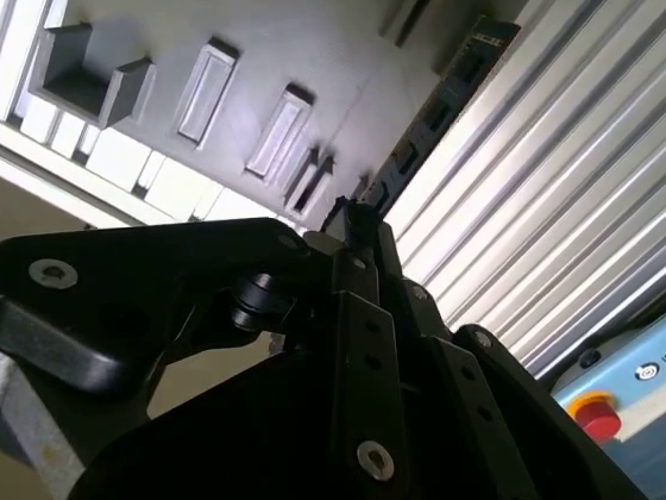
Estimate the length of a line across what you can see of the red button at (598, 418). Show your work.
Physical size ≈ 2.8 cm
Opposite edges: (585, 405), (614, 434)
Size in the image = sqrt((614 - 585)^2 + (434 - 405)^2) = 41 px
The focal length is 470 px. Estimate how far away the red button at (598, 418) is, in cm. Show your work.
Depth = focal length * physical size / size in the image = 470 * 2.8 / 41 = 32.1 cm
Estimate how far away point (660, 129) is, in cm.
28.9
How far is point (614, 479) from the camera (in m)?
0.082
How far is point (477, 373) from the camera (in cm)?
9.3
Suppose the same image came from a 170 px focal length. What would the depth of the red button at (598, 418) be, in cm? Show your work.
Depth = focal length * physical size / size in the image = 170 * 2.8 / 41 = 11.6 cm
